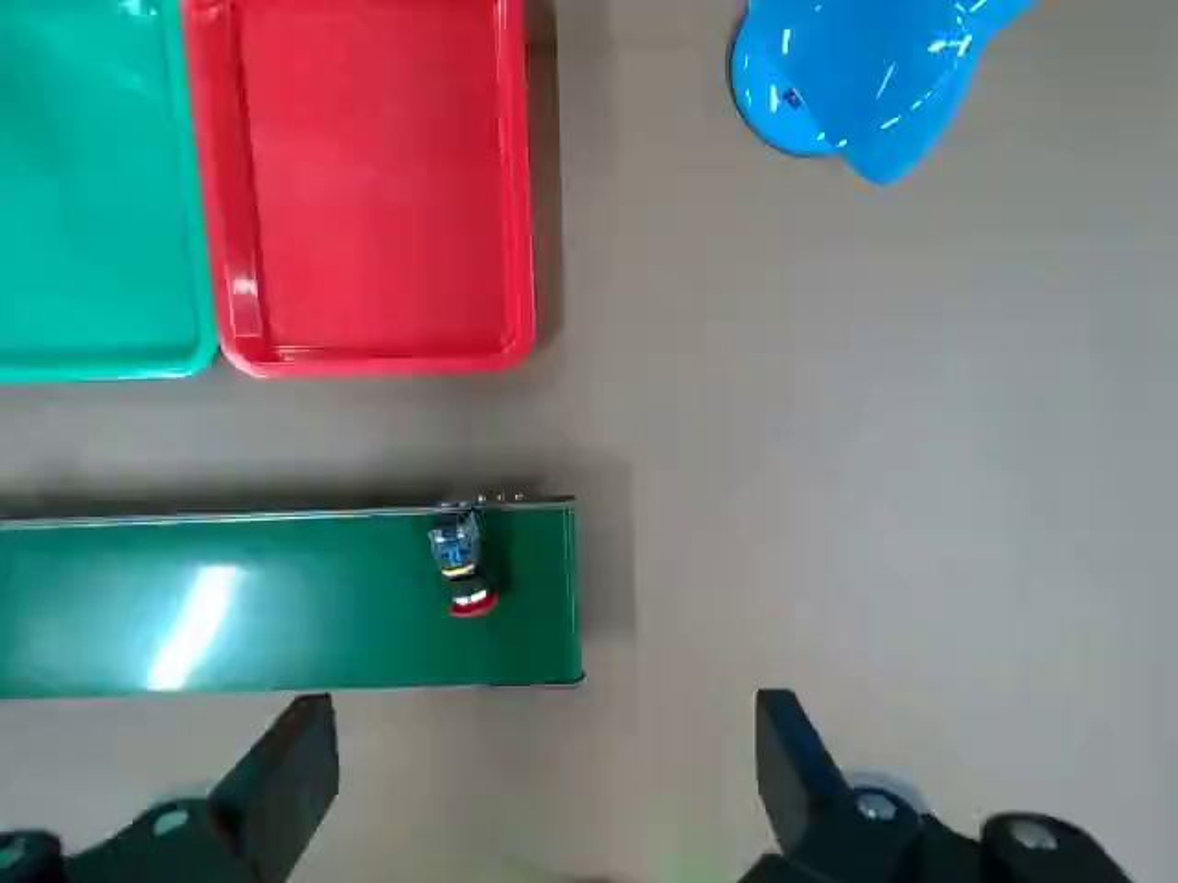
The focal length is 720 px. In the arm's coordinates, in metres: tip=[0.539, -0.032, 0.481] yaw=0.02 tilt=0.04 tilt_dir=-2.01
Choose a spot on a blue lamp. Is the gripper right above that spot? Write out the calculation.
Blue lamp: at (860, 81)
Spot straight below the gripper: (593, 424)
Gap right in the image ≈ 0.119 m
Gap up in the image ≈ 0.181 m
Image right, in the arm's axes = (cos(yaw), sin(yaw)) = (cos(0.02), sin(0.02)) = (1.000, 0.020)
Image up, in the arm's axes = (-sin(yaw), cos(yaw)) = (-0.020, 1.000)
Move = gap right × image right + gap up × image up = 0.119 × (1.000, 0.020) + 0.181 × (-0.020, 1.000) = (0.115, 0.183) m
Target = tip + move = (0.539, -0.032) + (0.115, 0.183) = (0.654, 0.151) m
Length of the move = √(0.115² + 0.183²) = 0.216 m
Lined up (within 0.02 m)? 0.216 ≥ 0.02, so no
